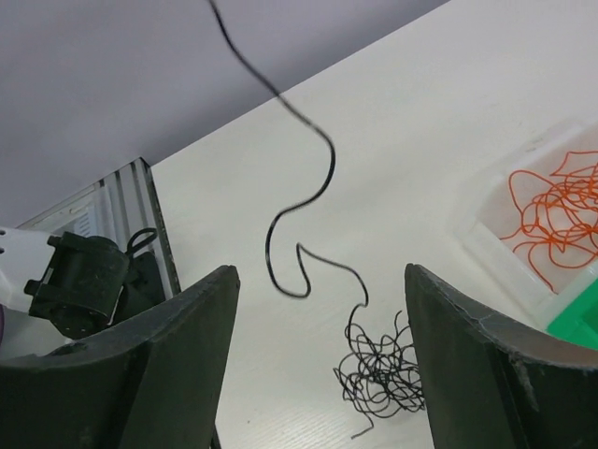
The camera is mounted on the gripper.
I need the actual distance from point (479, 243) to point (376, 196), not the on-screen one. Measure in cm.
14.6 centimeters

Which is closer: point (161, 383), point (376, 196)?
Point (161, 383)

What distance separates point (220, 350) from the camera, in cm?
12.5 centimeters

